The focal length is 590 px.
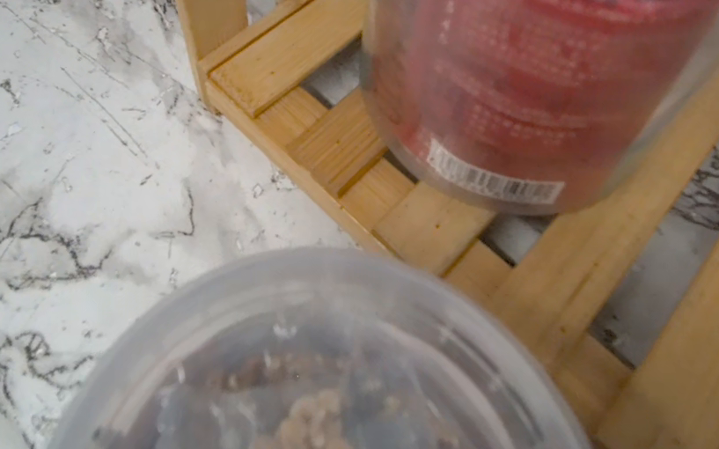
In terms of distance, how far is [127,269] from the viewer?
162 millimetres

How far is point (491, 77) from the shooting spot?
0.12m

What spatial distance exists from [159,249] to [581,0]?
0.12 meters

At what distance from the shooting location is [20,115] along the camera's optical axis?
0.590 ft

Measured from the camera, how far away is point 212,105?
0.17m

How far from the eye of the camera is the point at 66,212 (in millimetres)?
167

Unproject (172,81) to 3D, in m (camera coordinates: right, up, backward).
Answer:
(-0.063, 0.045, -0.189)

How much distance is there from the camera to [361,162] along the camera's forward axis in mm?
159

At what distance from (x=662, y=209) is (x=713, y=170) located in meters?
0.04

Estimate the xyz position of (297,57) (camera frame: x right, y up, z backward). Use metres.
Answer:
(-0.019, 0.047, -0.171)

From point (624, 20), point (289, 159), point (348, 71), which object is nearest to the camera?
point (624, 20)

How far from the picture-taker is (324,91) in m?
0.18

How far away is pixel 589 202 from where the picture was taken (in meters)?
0.15

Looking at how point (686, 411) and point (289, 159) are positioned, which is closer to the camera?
point (686, 411)

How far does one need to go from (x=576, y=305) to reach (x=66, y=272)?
13.2 centimetres

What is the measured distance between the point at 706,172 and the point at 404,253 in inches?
4.03

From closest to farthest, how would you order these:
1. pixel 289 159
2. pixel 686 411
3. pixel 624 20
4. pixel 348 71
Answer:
pixel 624 20 < pixel 686 411 < pixel 289 159 < pixel 348 71

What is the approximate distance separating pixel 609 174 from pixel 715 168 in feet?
0.21

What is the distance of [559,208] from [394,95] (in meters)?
0.05

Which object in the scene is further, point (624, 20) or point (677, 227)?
point (677, 227)

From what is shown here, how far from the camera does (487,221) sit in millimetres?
154

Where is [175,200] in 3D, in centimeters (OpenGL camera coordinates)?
(-5.5, 0.7, -17.1)

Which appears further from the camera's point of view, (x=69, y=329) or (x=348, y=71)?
(x=348, y=71)
